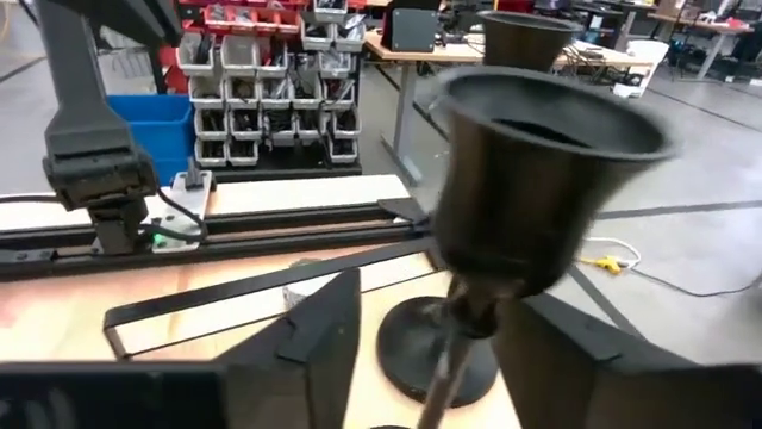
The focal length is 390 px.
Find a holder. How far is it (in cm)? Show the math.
Position in the image: (205, 85)
Edges: (206, 76), (206, 109)
Size in pixels = 109 - 76 = 33 px
Real size ≈ 15.4 cm
Depth = focal length × real size / size in pixels = 390 × 15.4 / 33 = 182.0 cm
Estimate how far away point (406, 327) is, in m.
0.215
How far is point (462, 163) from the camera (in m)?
0.063
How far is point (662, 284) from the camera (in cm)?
185.1
